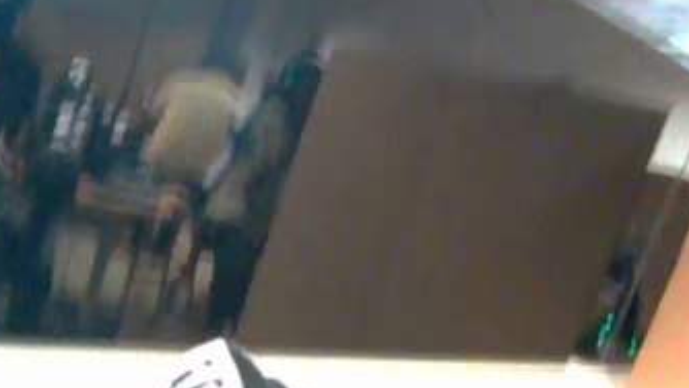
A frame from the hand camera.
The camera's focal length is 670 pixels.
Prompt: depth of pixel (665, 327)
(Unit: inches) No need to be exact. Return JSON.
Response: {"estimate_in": 37}

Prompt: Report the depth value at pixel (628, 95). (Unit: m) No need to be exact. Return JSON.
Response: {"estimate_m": 0.85}

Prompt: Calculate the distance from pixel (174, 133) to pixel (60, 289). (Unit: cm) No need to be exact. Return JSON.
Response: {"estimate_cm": 14}

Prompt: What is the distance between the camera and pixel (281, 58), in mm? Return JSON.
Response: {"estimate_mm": 533}

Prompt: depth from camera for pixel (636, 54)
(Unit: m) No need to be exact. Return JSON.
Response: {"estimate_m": 0.84}

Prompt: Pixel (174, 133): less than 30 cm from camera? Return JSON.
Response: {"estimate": false}

